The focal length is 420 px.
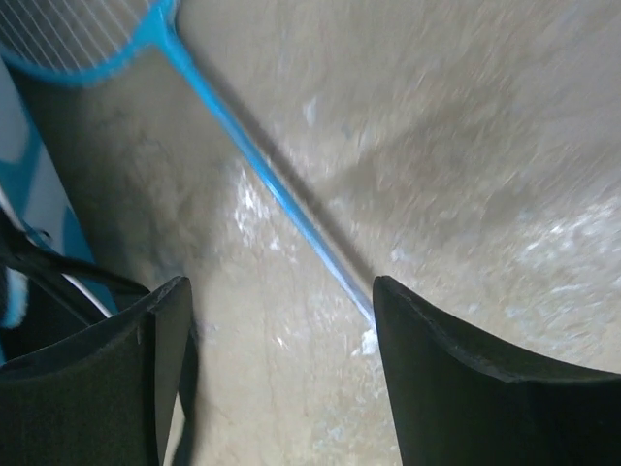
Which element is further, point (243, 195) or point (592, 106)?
point (243, 195)

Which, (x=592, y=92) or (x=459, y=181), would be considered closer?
(x=592, y=92)

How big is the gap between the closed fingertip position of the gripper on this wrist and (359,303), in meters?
0.07

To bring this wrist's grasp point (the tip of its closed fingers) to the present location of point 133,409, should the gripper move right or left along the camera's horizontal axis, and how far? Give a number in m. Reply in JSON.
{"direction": "left", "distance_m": 0.029}

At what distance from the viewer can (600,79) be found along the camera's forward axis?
5.83 inches

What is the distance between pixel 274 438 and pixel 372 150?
0.20 m

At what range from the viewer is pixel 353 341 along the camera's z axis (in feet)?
0.72

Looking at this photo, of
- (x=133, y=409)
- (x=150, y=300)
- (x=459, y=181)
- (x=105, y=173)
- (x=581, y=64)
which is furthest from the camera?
(x=105, y=173)

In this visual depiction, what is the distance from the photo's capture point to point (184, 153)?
8.50 inches

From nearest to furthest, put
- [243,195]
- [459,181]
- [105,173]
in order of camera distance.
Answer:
[459,181]
[243,195]
[105,173]

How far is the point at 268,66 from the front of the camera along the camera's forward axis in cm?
18.5

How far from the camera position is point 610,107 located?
15.0 cm

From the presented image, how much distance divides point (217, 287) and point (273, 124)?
10.0 centimetres

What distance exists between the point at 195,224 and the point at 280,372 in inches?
3.91

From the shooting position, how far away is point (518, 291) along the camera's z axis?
0.18 m

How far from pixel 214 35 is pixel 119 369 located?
15.7 centimetres

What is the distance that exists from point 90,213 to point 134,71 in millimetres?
96

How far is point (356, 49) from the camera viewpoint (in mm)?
170

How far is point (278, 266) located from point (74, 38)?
0.16 metres

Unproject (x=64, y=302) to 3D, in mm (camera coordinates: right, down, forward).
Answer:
(-117, 33, 192)

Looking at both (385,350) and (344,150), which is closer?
(385,350)

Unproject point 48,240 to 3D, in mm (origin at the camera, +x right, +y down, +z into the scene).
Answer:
(-121, 3, 186)

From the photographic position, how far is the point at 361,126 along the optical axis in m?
0.18

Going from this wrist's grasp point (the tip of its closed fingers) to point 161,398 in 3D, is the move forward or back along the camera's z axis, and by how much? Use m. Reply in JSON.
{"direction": "back", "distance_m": 0.039}

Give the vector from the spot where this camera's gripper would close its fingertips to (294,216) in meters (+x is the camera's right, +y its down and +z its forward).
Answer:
(0.002, -0.026, 0.057)

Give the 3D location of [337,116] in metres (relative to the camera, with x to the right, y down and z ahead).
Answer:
(0.011, -0.050, 0.182)

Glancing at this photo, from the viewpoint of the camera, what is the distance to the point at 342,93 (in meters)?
0.18
